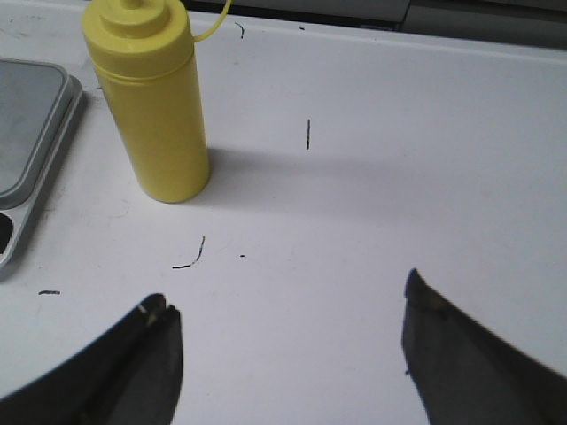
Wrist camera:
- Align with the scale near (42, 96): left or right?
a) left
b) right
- a)
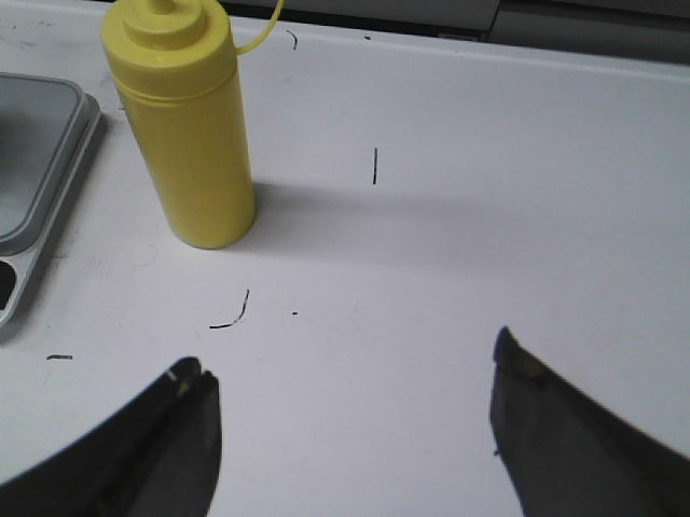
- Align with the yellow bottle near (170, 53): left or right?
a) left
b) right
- a)
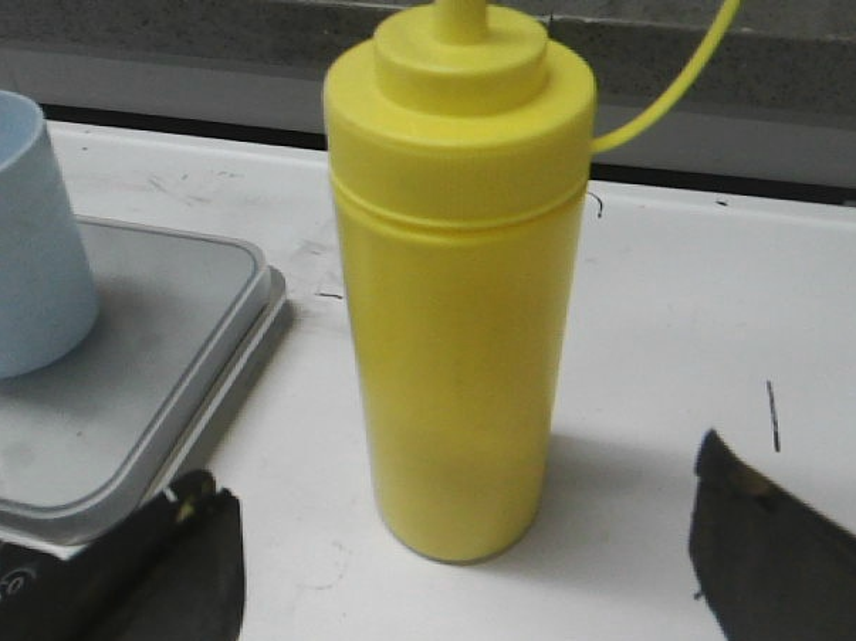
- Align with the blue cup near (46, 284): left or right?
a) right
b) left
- b)
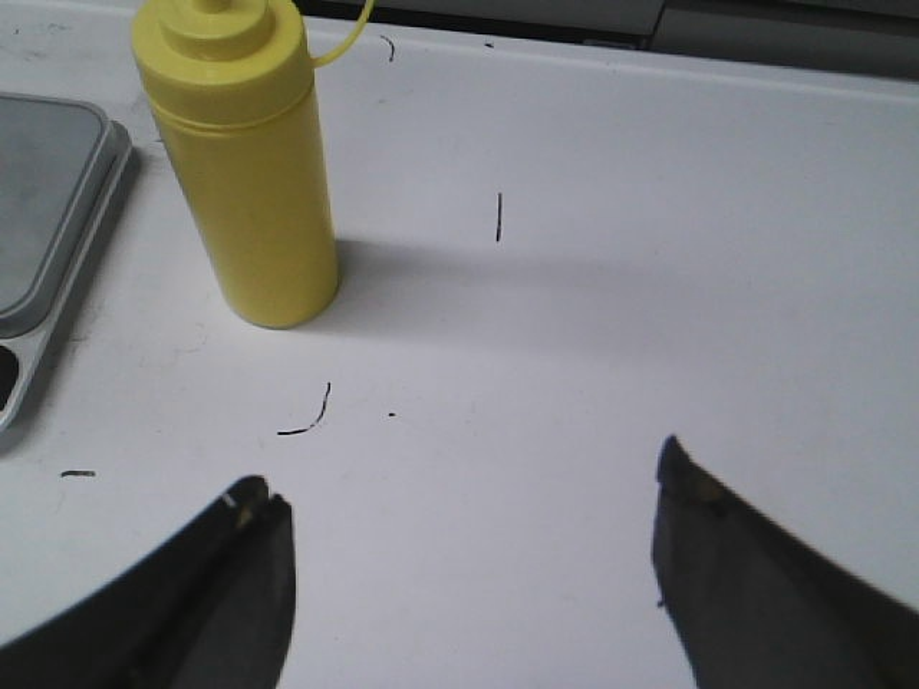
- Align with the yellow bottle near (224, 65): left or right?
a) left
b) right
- a)
